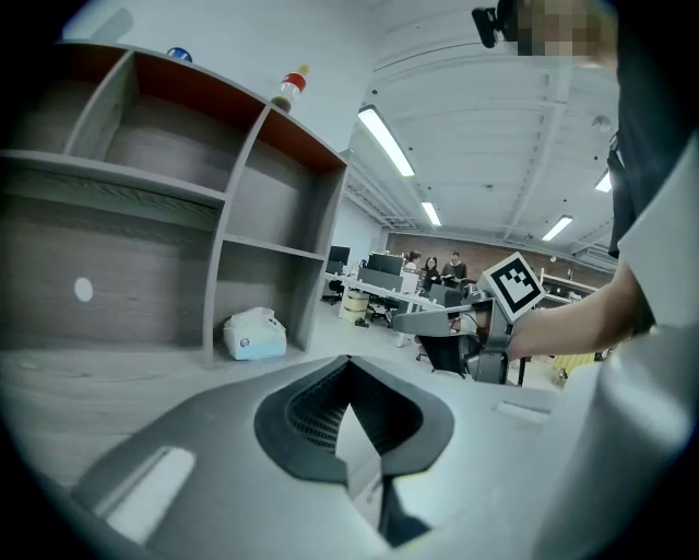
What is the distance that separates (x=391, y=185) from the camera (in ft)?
10.50

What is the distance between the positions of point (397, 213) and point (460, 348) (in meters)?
4.41

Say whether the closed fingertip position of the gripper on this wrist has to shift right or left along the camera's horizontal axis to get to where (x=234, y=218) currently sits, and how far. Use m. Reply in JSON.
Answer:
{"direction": "left", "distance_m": 0.285}

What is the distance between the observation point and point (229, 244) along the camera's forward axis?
0.35m

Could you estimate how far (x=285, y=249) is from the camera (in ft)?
1.11

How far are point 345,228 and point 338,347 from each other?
302.6 cm

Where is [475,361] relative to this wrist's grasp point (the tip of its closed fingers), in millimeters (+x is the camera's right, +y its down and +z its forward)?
(143, 48, 46)

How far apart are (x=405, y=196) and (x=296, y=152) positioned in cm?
371.0

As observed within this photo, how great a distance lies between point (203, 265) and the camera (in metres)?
0.31

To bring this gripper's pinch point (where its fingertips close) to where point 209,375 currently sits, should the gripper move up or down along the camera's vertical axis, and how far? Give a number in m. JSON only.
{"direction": "down", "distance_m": 0.147}

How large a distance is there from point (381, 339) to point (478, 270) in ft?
10.70

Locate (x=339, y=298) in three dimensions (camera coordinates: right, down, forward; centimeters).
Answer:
(-25.5, 56.1, 419.0)

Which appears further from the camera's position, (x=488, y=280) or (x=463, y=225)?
(x=463, y=225)

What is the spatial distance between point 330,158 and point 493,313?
1.590ft

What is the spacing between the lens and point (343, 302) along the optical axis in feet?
10.00

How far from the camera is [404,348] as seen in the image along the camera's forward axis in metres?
2.23

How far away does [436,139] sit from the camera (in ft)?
5.49

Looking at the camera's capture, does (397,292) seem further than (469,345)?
Yes

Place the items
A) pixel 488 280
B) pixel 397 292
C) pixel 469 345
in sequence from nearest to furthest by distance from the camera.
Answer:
pixel 488 280 → pixel 469 345 → pixel 397 292

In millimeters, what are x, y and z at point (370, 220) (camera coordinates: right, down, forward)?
(620, -1595, 4554)

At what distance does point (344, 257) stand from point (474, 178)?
108.22 inches

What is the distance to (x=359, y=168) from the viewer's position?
8.740ft

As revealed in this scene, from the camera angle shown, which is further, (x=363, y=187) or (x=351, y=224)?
(x=351, y=224)

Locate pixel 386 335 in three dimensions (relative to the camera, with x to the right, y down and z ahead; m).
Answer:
(0.617, 0.986, 2.629)

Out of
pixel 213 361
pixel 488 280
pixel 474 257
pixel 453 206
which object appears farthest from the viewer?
pixel 474 257

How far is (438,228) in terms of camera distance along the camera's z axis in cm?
429.2

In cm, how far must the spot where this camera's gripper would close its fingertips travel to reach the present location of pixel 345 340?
221.6
